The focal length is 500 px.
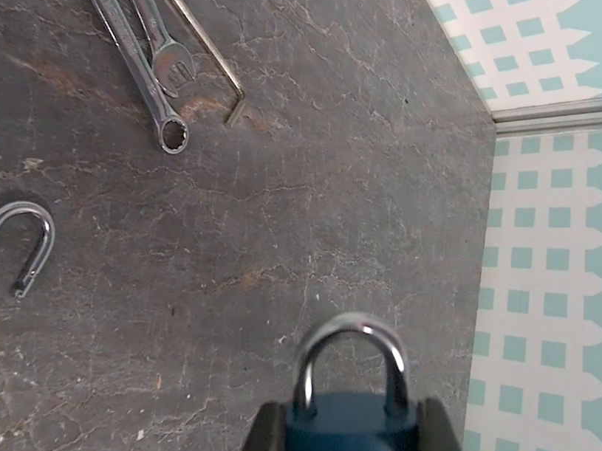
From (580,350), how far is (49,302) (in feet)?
2.020

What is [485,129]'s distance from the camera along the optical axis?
0.714m

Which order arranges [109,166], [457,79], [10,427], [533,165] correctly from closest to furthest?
[10,427] < [109,166] < [457,79] < [533,165]

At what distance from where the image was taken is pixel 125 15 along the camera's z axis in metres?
0.269

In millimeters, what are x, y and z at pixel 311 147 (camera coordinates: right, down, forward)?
(10, -61, 397)

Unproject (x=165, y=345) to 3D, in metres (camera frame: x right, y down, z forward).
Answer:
(-0.074, 0.061, 0.300)

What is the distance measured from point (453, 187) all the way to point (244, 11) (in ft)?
1.249

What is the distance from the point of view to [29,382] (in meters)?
0.246

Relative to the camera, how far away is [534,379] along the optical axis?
650 millimetres

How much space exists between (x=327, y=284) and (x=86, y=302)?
0.653 feet

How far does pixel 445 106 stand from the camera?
0.600 meters

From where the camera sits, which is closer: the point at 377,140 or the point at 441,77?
the point at 377,140

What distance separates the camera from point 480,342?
709 mm

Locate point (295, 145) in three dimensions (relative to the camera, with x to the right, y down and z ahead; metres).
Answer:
(-0.003, -0.060, 0.381)

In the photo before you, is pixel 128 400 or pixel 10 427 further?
pixel 128 400

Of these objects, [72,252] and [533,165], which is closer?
[72,252]

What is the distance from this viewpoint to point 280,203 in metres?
0.370

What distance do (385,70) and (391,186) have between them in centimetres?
11.1

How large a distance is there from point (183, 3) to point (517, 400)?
1.989 ft

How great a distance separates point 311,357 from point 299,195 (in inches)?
11.72

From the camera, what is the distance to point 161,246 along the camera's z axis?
294mm

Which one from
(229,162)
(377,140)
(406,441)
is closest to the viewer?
(406,441)

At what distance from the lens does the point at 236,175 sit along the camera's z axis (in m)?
0.336
